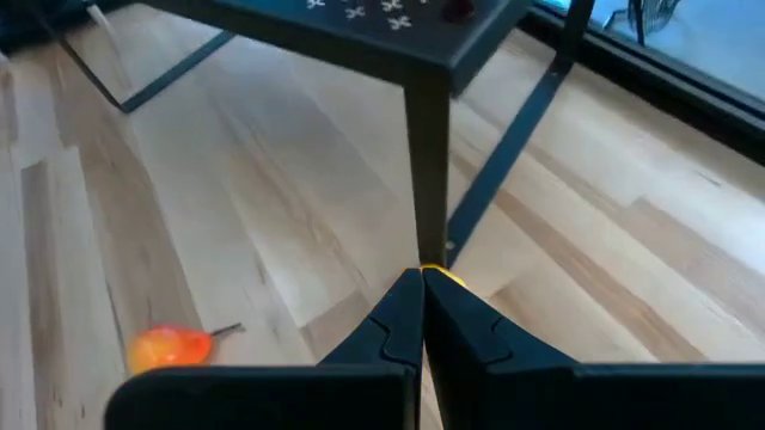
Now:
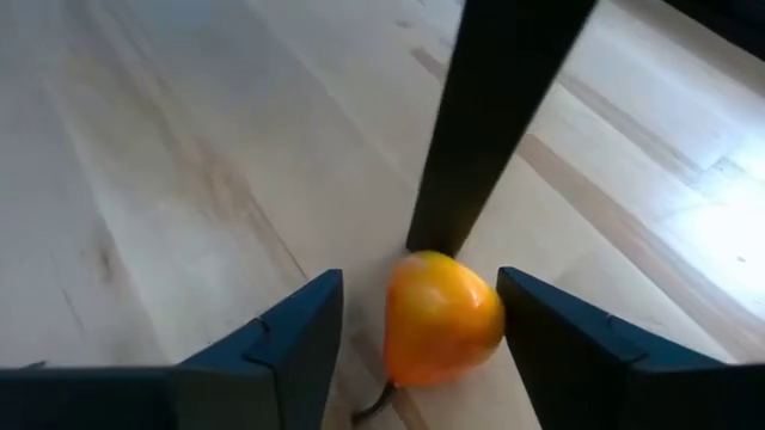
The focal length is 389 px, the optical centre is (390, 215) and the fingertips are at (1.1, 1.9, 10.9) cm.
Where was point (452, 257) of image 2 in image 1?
[443, 268]
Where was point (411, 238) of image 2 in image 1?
[421, 257]
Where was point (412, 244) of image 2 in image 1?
[422, 260]
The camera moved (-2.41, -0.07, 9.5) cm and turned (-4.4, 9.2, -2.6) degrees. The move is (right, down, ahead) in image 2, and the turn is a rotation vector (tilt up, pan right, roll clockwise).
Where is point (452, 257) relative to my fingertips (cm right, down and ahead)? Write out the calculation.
Same point in image 1: (443, 268)
Lens distortion: small
Without the rotation = (443, 268) rotated by (4.4, -9.2, 2.6) degrees = (378, 238)
Disparity in x = 378 − 452 = -74 px
Pixels from centre = 378 − 390 = -12 px
Depth = (focal length × move right − pixels from centre × move ahead) / disparity = (389 × (-2.41) − (-12) × 9.5) / (-74) = (-937.49 − (-114)) / (-74) = -823.49 / (-74) = 11.1 cm
Right of the camera = (x − centre x) × depth / focal length = (452 − 390) × 11.1 / 389 = 1.8 cm
Down from the camera = (y − centre y) × depth / focal length = (257 − 215) × 11.1 / 389 = 1.2 cm
Offset = (right, down, depth) − fingertips = (1.8, 1.2, 11.1) − (1.1, 1.9, 10.9) = (0.7, -0.7, 0.2) cm
Between the fingers? yes
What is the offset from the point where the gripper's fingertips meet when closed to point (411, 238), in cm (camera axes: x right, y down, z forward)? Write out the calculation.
Same point in image 1: (421, 257)
Lens distortion: small
Without the rotation = (421, 257) rotated by (4.4, -9.2, 2.6) degrees = (357, 227)
Disparity in x = 357 − 411 = -54 px
Pixels from centre = 357 − 390 = -33 px
Depth = (focal length × move right − pixels from centre × move ahead) / disparity = (389 × (-2.41) − (-33) × 9.5) / (-54) = (-937.49 − (-313.5)) / (-54) = -623.99 / (-54) = 11.6 cm
Right of the camera = (x − centre x) × depth / focal length = (411 − 390) × 11.6 / 389 = 0.6 cm
Down from the camera = (y − centre y) × depth / focal length = (238 − 215) × 11.6 / 389 = 0.7 cm
Offset = (right, down, depth) − fingertips = (0.6, 0.7, 11.6) − (1.1, 1.9, 10.9) = (-0.5, -1.2, 0.7) cm
Between the fingers? maybe
